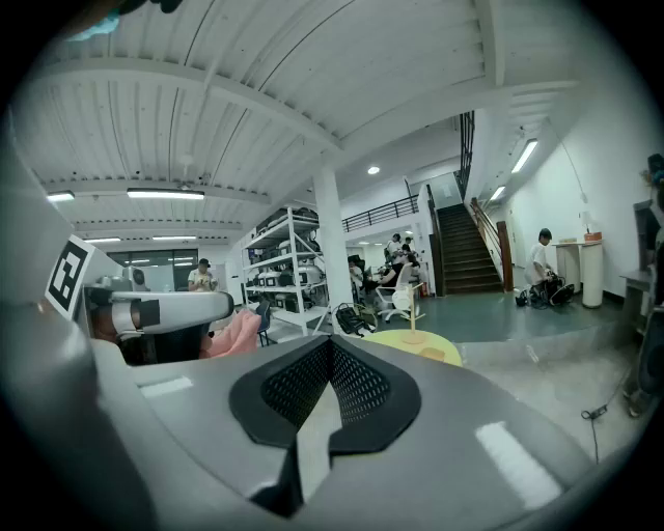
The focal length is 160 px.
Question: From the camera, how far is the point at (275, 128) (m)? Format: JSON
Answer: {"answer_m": 1.36}

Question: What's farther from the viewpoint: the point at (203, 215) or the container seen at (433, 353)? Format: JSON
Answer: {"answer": "point at (203, 215)"}

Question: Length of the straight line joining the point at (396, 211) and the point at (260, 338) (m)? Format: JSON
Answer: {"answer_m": 6.13}

